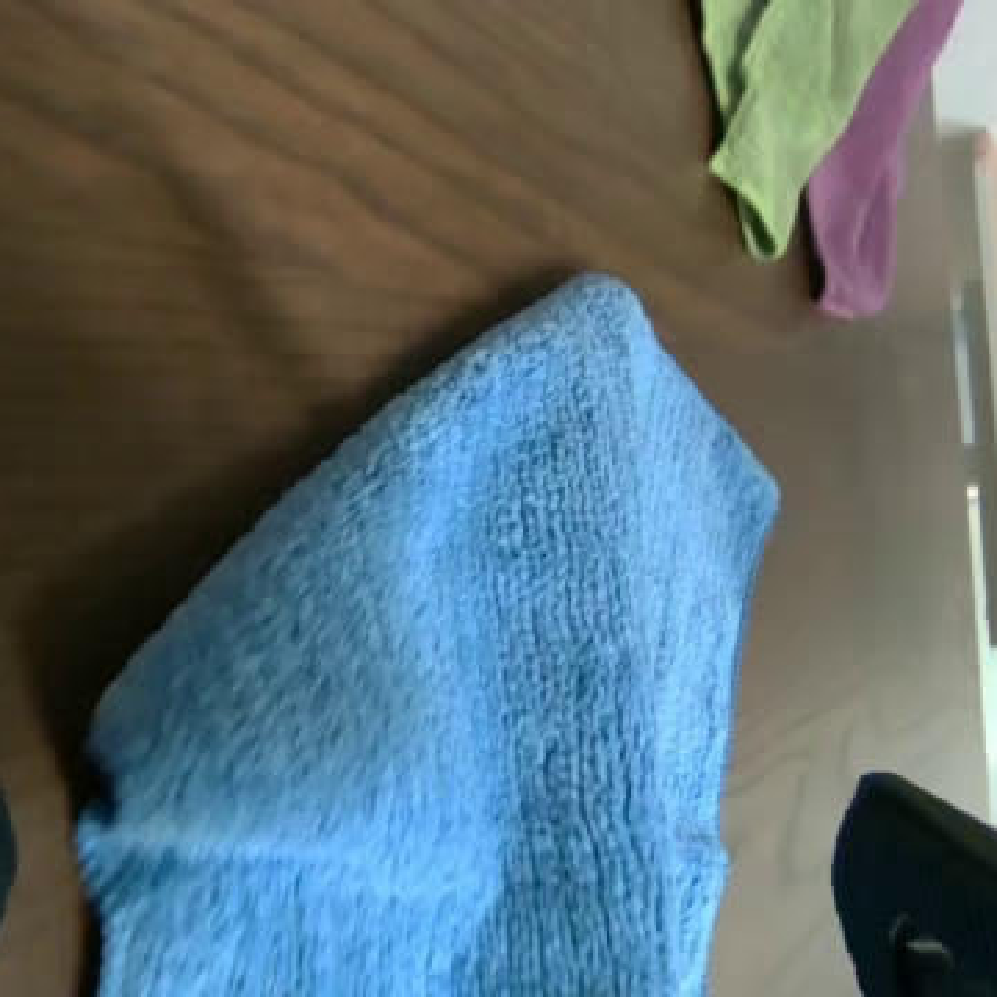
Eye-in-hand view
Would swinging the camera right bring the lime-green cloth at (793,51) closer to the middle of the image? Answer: Yes
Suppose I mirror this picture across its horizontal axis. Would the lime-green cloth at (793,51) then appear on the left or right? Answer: Right
